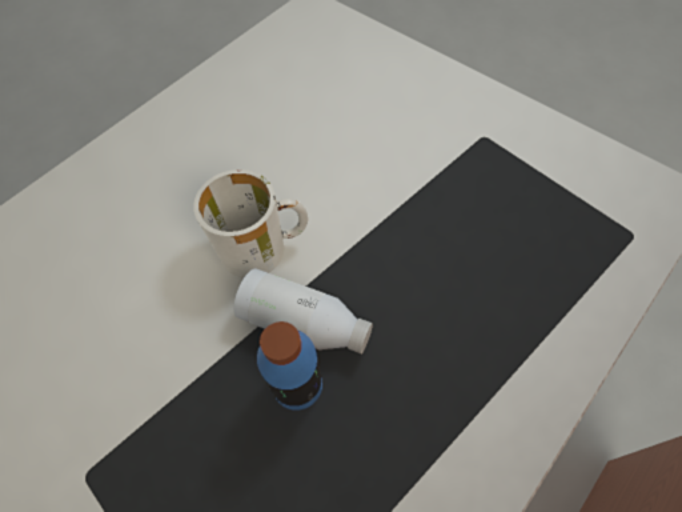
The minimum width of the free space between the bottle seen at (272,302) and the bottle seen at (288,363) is 0.8 centimetres.
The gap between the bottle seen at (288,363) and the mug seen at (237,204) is 9.7 centimetres.
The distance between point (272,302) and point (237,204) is 12.5 centimetres.
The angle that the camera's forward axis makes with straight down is 30 degrees.
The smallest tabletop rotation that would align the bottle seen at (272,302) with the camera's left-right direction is 23 degrees.
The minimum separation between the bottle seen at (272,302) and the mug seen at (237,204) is 0.8 centimetres.
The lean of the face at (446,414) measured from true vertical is 90 degrees.
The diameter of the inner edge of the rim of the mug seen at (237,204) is 6.8 centimetres.
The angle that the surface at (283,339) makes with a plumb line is 90 degrees.
